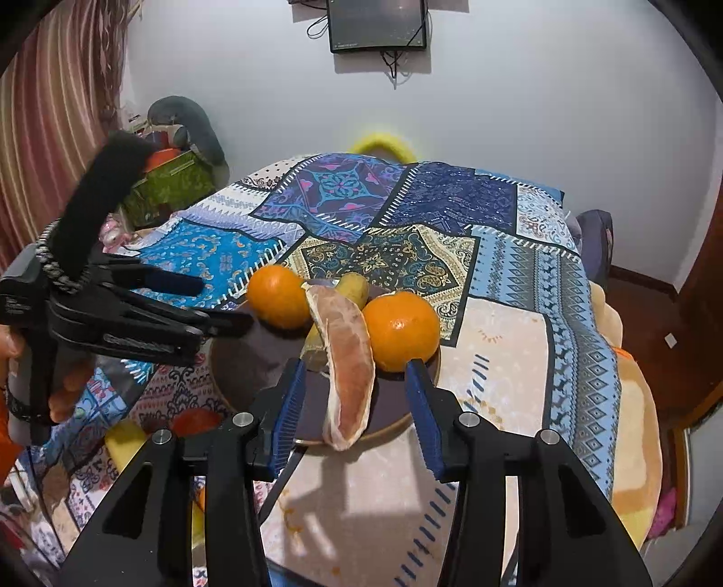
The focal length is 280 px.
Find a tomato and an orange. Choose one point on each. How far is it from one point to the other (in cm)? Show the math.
Tomato: pixel (194, 421), depth: about 15.6 cm
Orange: pixel (402, 324), depth: about 19.5 cm
Offset across the image: about 15.8 cm
Depth offset = 19.5 - 15.6 = 3.9 cm
Distance = sqrt(offset across the image^2 + depth offset^2) = sqrt(15.8^2 + 3.9^2) = 16.3 cm
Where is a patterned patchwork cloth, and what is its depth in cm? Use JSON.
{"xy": [483, 243], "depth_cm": 33.4}
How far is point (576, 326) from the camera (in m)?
0.230
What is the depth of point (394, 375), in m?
0.212
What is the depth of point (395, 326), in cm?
19.6
